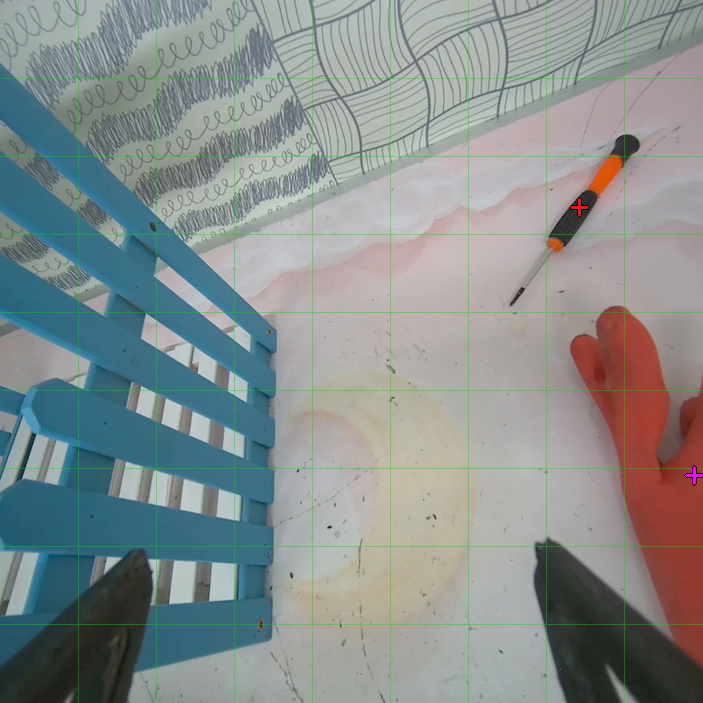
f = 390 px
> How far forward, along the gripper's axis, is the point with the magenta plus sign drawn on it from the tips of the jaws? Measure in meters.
0.070
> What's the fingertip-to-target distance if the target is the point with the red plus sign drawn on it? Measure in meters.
0.280
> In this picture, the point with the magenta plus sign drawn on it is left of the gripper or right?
right
